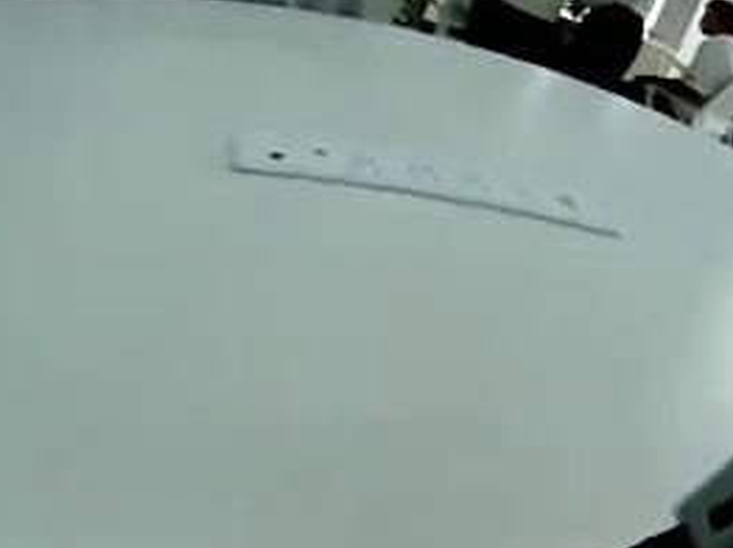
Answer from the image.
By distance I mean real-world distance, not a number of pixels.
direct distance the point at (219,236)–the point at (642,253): 278 mm
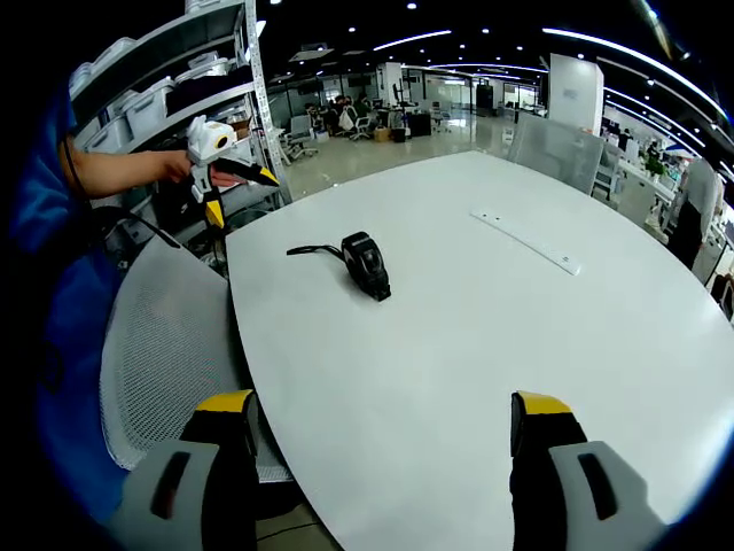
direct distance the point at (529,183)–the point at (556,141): 345 mm
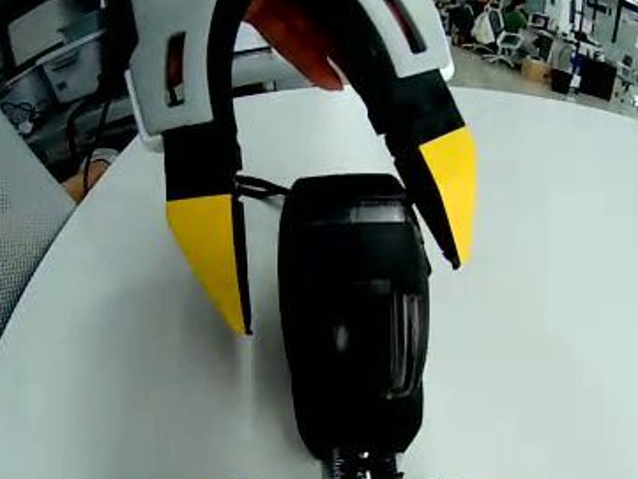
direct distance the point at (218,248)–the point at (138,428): 96 mm
